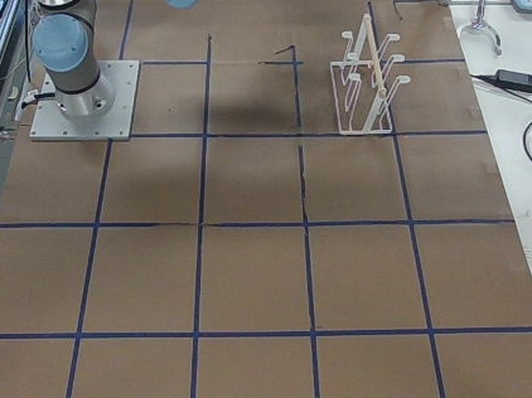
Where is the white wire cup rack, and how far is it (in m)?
(363, 92), 1.227 m
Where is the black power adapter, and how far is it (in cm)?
(512, 79), 132.6 cm
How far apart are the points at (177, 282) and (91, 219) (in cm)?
25.3
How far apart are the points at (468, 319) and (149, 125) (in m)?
0.854
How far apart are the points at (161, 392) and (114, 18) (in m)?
1.027
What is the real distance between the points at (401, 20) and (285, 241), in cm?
77.1
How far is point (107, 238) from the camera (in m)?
1.049
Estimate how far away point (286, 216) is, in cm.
106.9
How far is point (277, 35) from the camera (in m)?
1.348
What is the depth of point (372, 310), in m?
0.964
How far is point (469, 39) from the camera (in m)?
1.429
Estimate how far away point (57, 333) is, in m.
0.948
